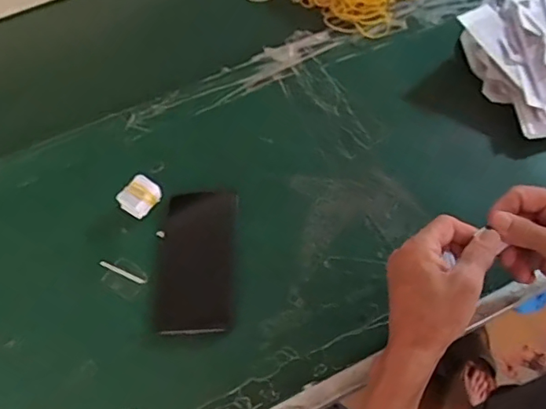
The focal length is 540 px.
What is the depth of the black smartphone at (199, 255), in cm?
55.9
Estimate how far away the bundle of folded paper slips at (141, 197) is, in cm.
57.3
